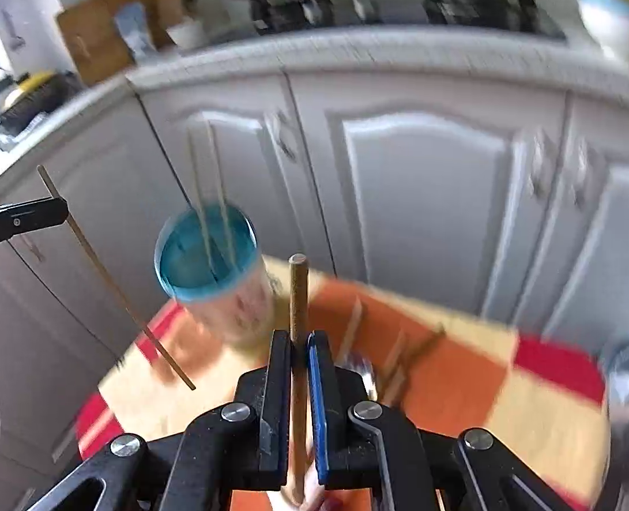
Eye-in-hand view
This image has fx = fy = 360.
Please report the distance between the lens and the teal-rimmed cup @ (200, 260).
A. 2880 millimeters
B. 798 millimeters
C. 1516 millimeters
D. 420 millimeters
D
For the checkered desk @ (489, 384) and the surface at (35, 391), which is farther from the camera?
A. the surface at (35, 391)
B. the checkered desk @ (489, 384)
A
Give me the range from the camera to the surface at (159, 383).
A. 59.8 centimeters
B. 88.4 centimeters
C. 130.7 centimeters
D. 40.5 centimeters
D
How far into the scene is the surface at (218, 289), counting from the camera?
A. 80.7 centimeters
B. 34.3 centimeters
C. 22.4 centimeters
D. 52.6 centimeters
B
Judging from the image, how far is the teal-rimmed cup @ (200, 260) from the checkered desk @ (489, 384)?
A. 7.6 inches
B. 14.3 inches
B
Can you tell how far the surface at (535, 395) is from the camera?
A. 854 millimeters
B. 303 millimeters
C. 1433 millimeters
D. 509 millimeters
B
